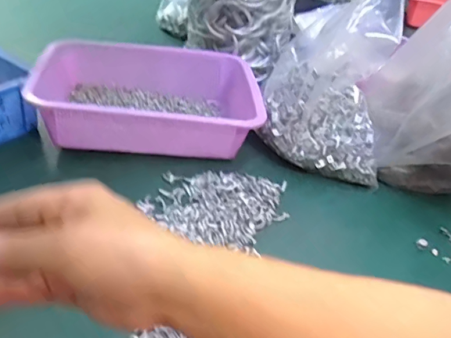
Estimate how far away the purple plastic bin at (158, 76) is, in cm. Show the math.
Edges: (21, 91), (265, 110)
True size ≈ 36.0 cm
Apparent size = √((265 - 21)² + (110 - 91)²) = 245 px
Focal length ≈ 450 px
Distance = focal length · true size / apparent size = 450 · 36.0 / 245 = 66.1 cm
